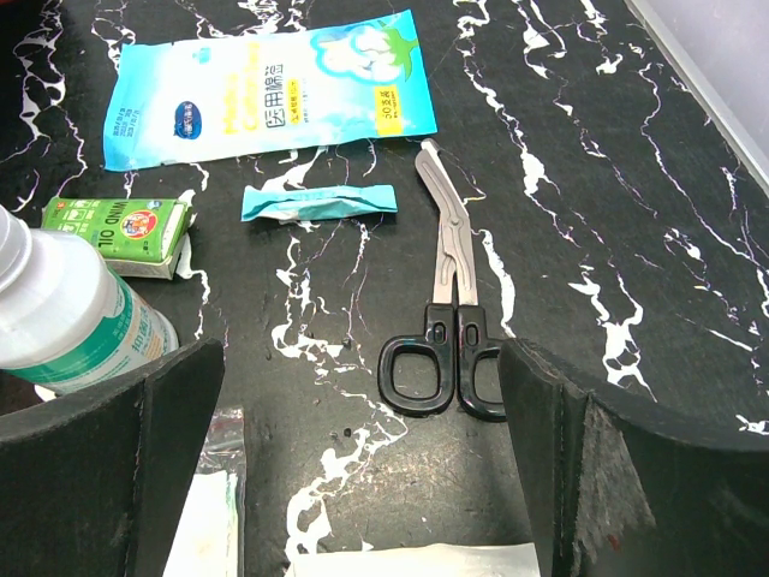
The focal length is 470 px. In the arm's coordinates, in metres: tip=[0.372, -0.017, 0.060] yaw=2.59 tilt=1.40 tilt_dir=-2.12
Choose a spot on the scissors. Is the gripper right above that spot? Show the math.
Scissors: at (454, 339)
Spot straight below the gripper: (367, 393)
Gap right in the picture ~ 0.037 m
Gap up in the picture ~ 0.022 m
Picture right, in the arm's axes = (cos(yaw), sin(yaw)) = (cos(2.59), sin(2.59)) = (-0.852, 0.524)
Picture up, in the arm's axes = (-sin(yaw), cos(yaw)) = (-0.524, -0.852)
Move = gap right * picture right + gap up * picture up = 0.037 * (-0.852, 0.524) + 0.022 * (-0.524, -0.852) = (-0.043, 0.001) m
Target = tip + move = (0.372, -0.017) + (-0.043, 0.001) = (0.329, -0.016) m
Distance to move = sqrt((-0.043)**2 + 0.001**2) = 0.043 m
Lined up (within 0.02 m)? 0.043 >= 0.02, so no
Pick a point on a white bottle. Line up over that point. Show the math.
White bottle: at (76, 327)
Spot straight below the gripper: (367, 393)
Gap right in the picture ~ -0.083 m
Gap up in the picture ~ 0.002 m
Picture right, in the arm's axes = (cos(yaw), sin(yaw)) = (cos(2.59), sin(2.59)) = (-0.852, 0.524)
Picture up, in the arm's axes = (-sin(yaw), cos(yaw)) = (-0.524, -0.852)
Move = gap right * picture right + gap up * picture up = -0.083 * (-0.852, 0.524) + 0.002 * (-0.524, -0.852) = (0.070, -0.045) m
Target = tip + move = (0.372, -0.017) + (0.070, -0.045) = (0.442, -0.062) m
Distance to move = sqrt(0.070**2 + (-0.045)**2) = 0.083 m
Lined up already (within 0.02 m)? 0.083 >= 0.02, so no
